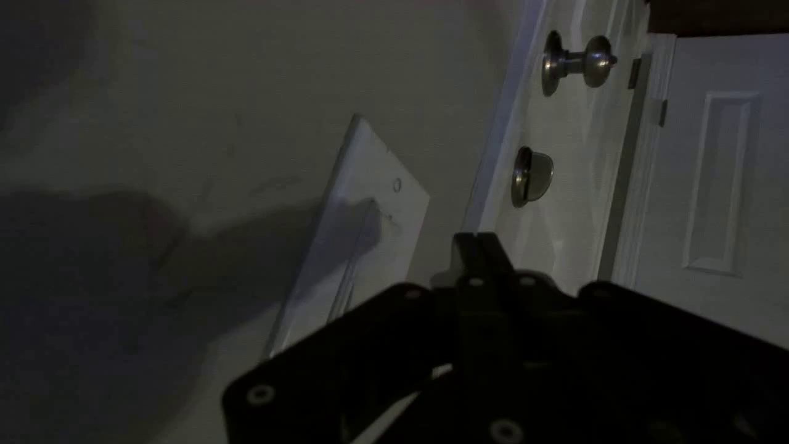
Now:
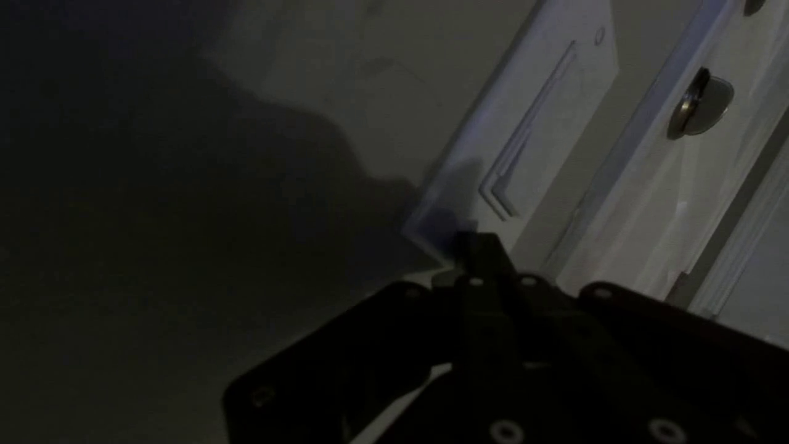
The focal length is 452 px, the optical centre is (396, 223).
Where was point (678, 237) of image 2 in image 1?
[568, 271]
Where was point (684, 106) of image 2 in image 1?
[518, 179]
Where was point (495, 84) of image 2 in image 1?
[305, 262]
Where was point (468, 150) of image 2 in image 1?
[295, 323]
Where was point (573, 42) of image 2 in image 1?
[371, 201]
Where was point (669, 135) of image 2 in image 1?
[515, 205]
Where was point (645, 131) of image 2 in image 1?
[477, 226]
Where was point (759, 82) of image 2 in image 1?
[587, 131]
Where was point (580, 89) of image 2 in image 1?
[394, 229]
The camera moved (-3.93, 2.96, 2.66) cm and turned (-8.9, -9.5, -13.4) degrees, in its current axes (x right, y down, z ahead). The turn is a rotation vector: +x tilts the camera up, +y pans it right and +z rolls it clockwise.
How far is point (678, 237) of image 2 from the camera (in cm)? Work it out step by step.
In image 1: (568, 271)
Lens distortion: small
With the camera's turn undone = (568, 271) rotated by (8.9, 9.5, 13.4) degrees = (648, 252)
Parallax in x = 648 - 678 = -30 px
Pixels from centre = 648 - 396 = 252 px
Depth = (focal length * move right - pixels from centre * move ahead) / parallax = (452 * (-3.93) - 252 * 2.66) / (-30) = (-1776.36 - 670.32) / (-30) = -2446.68 / (-30) = 81.6 cm
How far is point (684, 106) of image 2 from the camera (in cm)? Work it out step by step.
In image 1: (518, 179)
Lens distortion: small
With the camera's turn undone = (518, 179) rotated by (8.9, 9.5, 13.4) degrees = (623, 144)
Parallax in x = 623 - 684 = -61 px
Pixels from centre = 623 - 396 = 227 px
Depth = (focal length * move right - pixels from centre * move ahead) / parallax = (452 * (-3.93) - 227 * 2.66) / (-61) = (-1776.36 - 603.82) / (-61) = -2380.18 / (-61) = 39.0 cm
